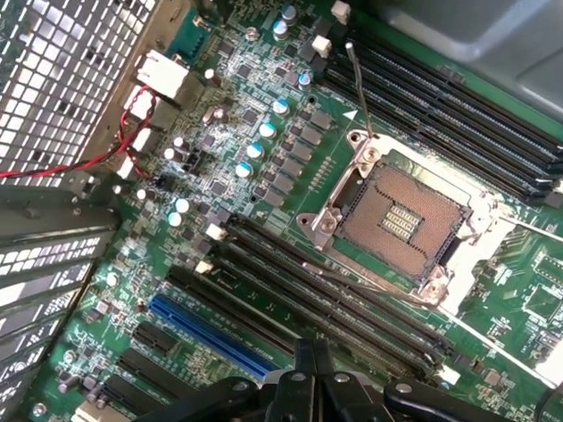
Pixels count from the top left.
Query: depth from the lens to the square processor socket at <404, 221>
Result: 0.202 m
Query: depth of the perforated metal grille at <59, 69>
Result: 0.141 m
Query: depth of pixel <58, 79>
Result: 0.144 m
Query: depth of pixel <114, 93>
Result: 0.178 m
